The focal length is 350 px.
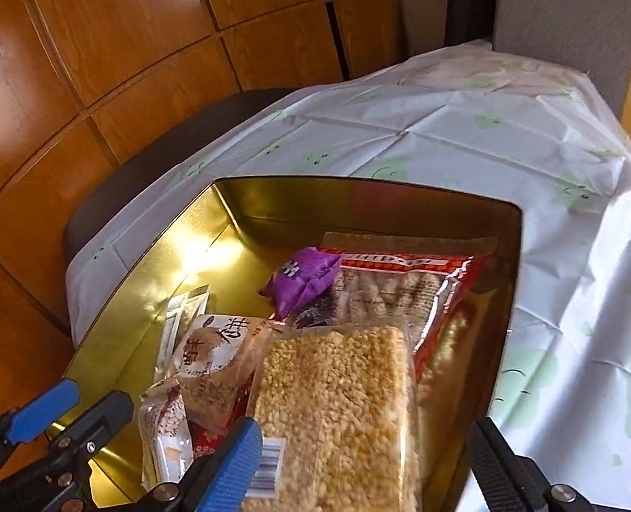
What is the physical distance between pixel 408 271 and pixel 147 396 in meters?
0.184

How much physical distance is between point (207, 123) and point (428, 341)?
0.674 meters

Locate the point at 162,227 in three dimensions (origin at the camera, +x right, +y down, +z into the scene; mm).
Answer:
(-193, -43, 416)

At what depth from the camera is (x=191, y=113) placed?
0.837m

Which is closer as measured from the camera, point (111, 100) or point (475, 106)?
point (475, 106)

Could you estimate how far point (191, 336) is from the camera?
224 mm

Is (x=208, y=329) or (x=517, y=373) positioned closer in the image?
(x=517, y=373)

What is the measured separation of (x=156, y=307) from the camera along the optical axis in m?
0.295

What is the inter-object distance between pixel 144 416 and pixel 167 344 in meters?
0.080

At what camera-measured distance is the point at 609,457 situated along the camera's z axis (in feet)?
0.378

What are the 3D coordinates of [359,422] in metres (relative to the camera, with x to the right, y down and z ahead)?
(0.016, 0.064, 0.124)

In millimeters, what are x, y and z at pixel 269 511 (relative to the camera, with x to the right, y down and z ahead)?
(-21, 94, 106)

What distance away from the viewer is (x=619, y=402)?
0.133 metres

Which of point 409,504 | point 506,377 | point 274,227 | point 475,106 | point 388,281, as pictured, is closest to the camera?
point 409,504

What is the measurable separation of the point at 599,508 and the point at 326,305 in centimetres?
20.0

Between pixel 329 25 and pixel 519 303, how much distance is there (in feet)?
3.657

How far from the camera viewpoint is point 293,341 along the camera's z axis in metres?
0.171

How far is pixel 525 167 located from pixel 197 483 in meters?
0.360

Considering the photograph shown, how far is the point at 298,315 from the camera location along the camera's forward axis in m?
0.238

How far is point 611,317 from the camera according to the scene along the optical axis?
0.566 ft

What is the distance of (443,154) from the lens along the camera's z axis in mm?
342

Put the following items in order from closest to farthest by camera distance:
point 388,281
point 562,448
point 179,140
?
1. point 562,448
2. point 388,281
3. point 179,140

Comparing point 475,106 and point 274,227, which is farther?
point 475,106
